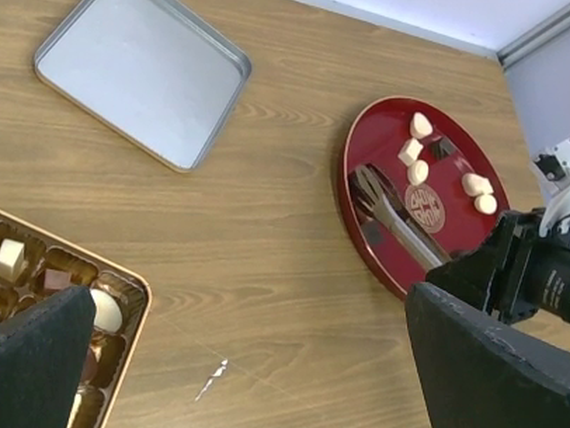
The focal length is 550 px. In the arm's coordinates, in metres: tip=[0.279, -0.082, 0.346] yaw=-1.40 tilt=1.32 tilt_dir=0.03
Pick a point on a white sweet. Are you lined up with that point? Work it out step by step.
White sweet: pixel (110, 319)
Going straight down, the gripper lands at: (43, 405)
Error right in the image: about 0.038 m
Error up in the image: about 0.066 m
Image right, in the arm's axes = (cos(yaw), sin(yaw)) = (cos(-1.40), sin(-1.40)) = (0.170, -0.985)
Image up, in the arm's axes = (-sin(yaw), cos(yaw)) = (0.985, 0.170)
Move = error right * image right + error up * image up = 0.038 * (0.170, -0.985) + 0.066 * (0.985, 0.170) = (0.071, -0.026) m
Goal = tip + move = (0.279, -0.082) + (0.071, -0.026) = (0.350, -0.108) m
Distance to move = sqrt(0.071^2 + (-0.026)^2) = 0.076 m
Lined up (within 0.02 m)? 0.076 >= 0.02, so no
